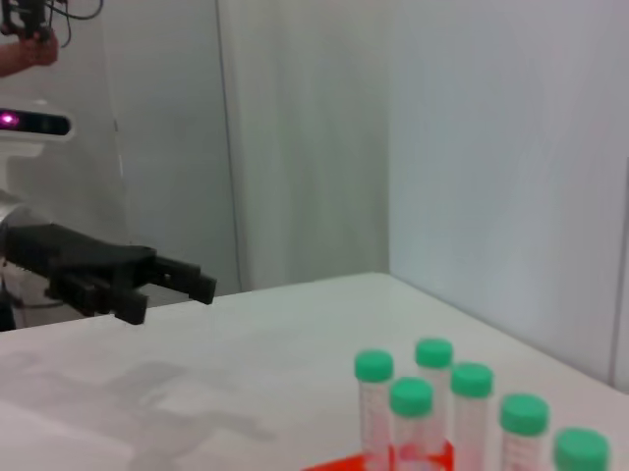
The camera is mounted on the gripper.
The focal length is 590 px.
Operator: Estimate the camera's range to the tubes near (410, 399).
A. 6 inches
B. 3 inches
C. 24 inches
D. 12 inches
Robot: D
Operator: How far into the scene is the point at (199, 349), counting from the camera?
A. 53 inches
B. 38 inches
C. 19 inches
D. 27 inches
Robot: D
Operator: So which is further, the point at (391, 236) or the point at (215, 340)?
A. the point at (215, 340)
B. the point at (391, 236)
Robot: B
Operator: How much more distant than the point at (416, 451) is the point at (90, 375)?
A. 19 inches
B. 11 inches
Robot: B
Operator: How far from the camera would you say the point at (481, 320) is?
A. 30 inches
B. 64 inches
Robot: A
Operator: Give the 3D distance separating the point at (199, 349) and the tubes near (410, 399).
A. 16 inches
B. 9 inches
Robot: A
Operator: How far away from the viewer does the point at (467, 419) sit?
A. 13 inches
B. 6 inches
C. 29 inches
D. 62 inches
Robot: A
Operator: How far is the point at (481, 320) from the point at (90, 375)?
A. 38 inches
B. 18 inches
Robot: B
